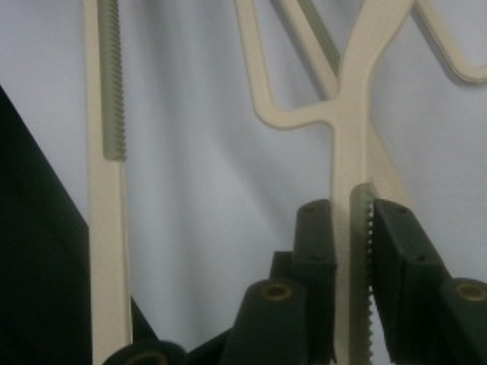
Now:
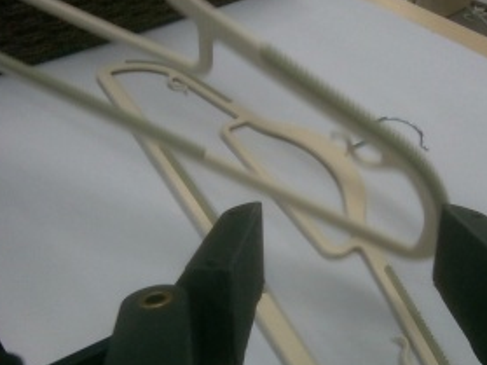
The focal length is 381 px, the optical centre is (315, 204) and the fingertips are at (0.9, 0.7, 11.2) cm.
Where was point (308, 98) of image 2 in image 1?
out of view
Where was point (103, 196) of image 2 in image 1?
out of view
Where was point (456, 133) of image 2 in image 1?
out of view
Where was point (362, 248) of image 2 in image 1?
out of view
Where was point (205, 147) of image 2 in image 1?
out of view
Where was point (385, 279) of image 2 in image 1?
out of view
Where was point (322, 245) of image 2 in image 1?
[454, 63]
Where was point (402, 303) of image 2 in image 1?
out of view
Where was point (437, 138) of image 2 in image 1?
out of view
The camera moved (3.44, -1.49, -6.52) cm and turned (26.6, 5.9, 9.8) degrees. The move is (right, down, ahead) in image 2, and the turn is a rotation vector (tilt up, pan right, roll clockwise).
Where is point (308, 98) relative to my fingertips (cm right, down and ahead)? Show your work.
Match in image 1: out of view, so can't triangulate
Depth by eye: about 34.1 cm
Right of the camera = (x - centre x) * depth / focal length = (308 - 315) * 34.1 / 381 = -0.6 cm
Down from the camera = (y - centre y) * depth / focal length = (98 - 204) * 34.1 / 381 = -9.5 cm
From the fingertips = (right, down, depth) - fingertips = (-0.6, -9.5, 34.1) - (0.9, 0.7, 11.2) = (-1.5, -10.2, 22.9) cm
Between the fingers? no
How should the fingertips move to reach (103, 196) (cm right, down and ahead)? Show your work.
Match in image 1: out of view, so can't triangulate
Depth by eye: about 26.4 cm
Right of the camera = (x - centre x) * depth / focal length = (103 - 315) * 26.4 / 381 = -14.7 cm
Down from the camera = (y - centre y) * depth / focal length = (196 - 204) * 26.4 / 381 = -0.6 cm
From the fingertips = (right, down, depth) - fingertips = (-14.7, -0.6, 26.4) - (0.9, 0.7, 11.2) = (-15.6, -1.3, 15.2) cm
Between the fingers? no
